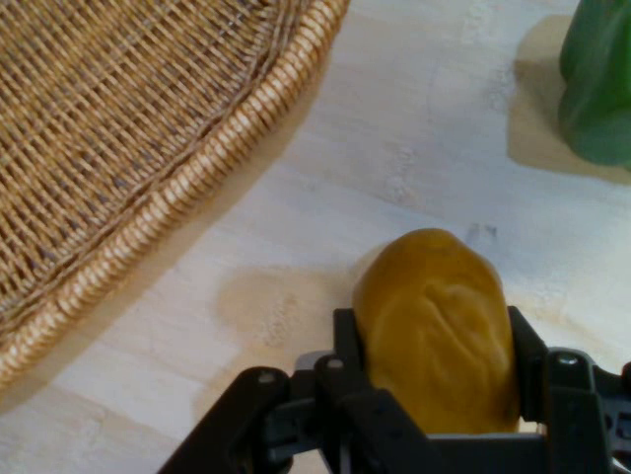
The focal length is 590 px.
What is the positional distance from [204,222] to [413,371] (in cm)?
14.3

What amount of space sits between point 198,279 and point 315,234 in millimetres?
55

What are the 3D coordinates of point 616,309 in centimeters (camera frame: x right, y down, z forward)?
(11.8, 2.9, 23.6)

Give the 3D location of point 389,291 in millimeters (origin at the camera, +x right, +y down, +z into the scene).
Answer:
(21, 15, 166)

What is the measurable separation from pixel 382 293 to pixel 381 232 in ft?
0.29

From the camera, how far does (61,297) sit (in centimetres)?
18.1

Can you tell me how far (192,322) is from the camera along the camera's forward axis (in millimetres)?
260

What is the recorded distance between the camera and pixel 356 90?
0.27 meters

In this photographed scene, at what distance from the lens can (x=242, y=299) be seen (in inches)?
10.16

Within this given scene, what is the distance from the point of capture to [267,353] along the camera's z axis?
25.3cm

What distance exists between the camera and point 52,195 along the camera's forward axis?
260mm

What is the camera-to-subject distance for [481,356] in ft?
0.49

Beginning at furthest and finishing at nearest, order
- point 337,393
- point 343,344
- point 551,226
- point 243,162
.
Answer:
point 551,226, point 243,162, point 343,344, point 337,393

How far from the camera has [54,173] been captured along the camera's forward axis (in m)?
0.26

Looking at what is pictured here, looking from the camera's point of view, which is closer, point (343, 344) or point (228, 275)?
point (343, 344)

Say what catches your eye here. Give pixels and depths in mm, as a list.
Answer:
- green bell pepper [598,83]: 184 mm
- wooden cutting board [325,227]: 258 mm
- yellow-orange potato-like vegetable [434,316]: 157 mm
- wicker basket [128,129]: 258 mm

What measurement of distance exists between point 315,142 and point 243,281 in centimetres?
6.9

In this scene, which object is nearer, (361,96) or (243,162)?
(243,162)
